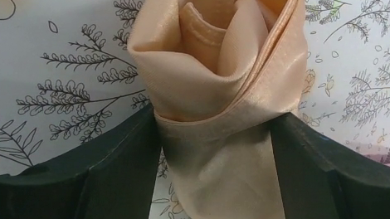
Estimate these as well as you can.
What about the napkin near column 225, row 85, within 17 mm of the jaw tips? Nope.
